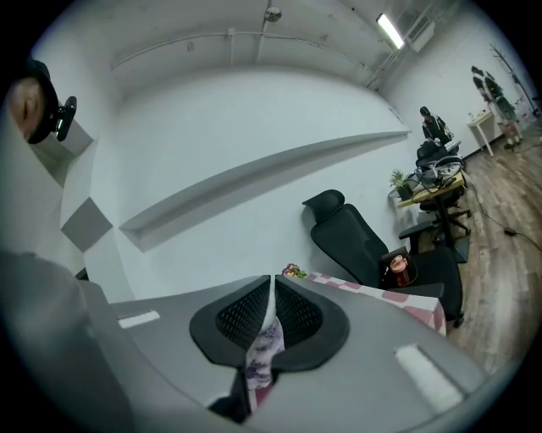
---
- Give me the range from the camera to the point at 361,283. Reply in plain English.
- Measured from the camera, the point at 361,283 is 523 millimeters away.
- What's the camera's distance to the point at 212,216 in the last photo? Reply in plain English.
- The range from the camera to the point at 212,216 in the last photo is 717 millimeters.
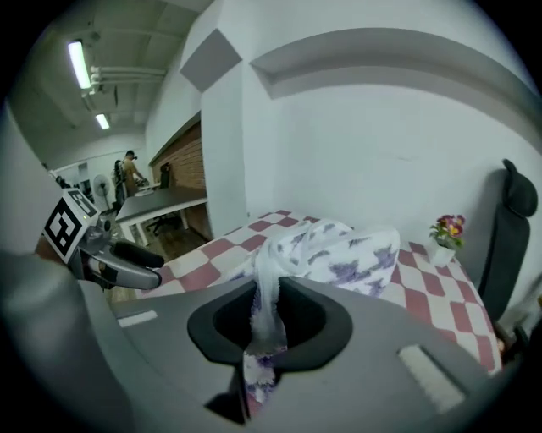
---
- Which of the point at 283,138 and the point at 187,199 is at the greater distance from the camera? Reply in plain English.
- Of the point at 283,138 and the point at 187,199, the one sitting further away is the point at 187,199.
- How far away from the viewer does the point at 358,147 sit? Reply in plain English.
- In camera coordinates, the point at 358,147 has a depth of 372 millimeters.
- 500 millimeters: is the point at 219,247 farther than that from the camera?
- No
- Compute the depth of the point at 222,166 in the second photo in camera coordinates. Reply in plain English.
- The range from the camera to the point at 222,166 in the second photo is 607 millimeters.
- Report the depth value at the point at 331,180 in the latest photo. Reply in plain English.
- Judging by eye, the point at 331,180 in the latest photo is 471 millimeters from the camera.
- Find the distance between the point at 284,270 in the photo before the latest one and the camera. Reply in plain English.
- The estimated depth of the point at 284,270 in the photo before the latest one from the camera is 561 millimeters.
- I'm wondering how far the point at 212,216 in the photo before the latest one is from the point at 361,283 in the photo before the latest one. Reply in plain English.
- Between the point at 361,283 in the photo before the latest one and the point at 212,216 in the photo before the latest one, the distance is 888 millimeters.
